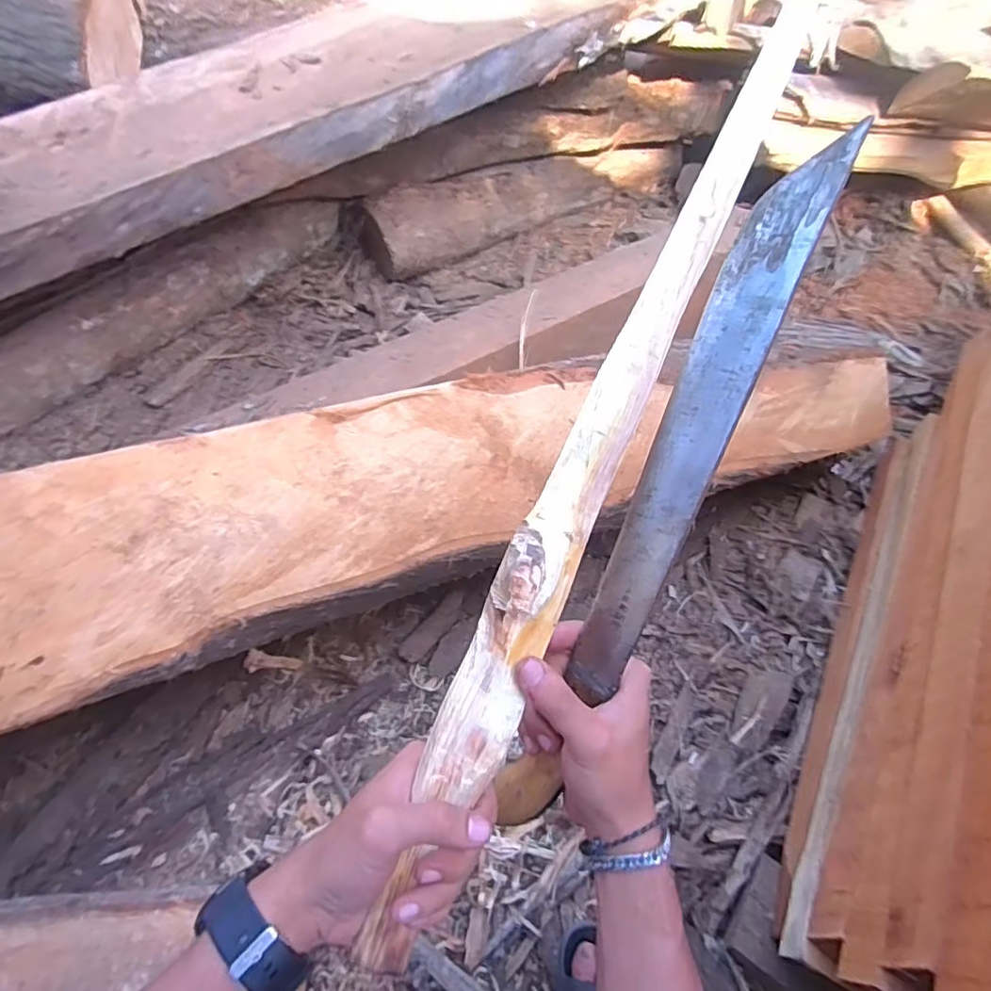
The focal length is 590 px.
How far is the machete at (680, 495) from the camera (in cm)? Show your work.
Opposite edges: (818, 153), (515, 825)
True size ≈ 41.5 cm
Size in the image = √((818 - 515)² + (825 - 153)²) = 737 px
Depth = focal length · true size / size in the image = 590 · 41.5 / 737 = 33.2 cm
